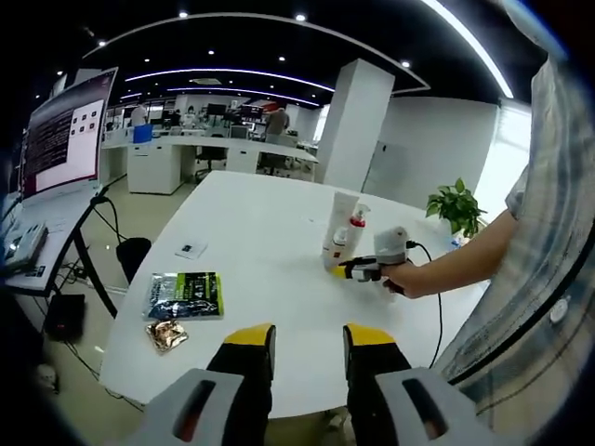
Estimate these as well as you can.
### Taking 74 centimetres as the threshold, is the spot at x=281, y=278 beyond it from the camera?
no

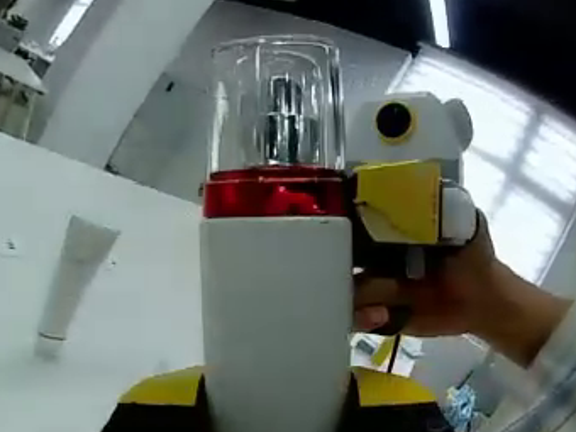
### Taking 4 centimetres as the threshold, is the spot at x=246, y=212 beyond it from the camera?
yes

